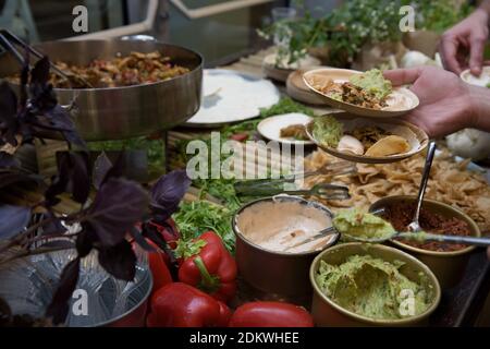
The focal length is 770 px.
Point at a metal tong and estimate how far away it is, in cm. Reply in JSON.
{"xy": [280, 190], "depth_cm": 113.3}
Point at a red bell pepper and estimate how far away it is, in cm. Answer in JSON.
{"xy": [185, 308], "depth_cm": 86.8}
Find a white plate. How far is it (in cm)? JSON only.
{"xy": [232, 97], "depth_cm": 152.2}
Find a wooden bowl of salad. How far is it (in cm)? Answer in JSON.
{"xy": [366, 137], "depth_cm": 105.1}
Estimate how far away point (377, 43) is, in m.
1.663
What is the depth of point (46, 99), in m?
0.757
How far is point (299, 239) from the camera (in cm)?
97.0
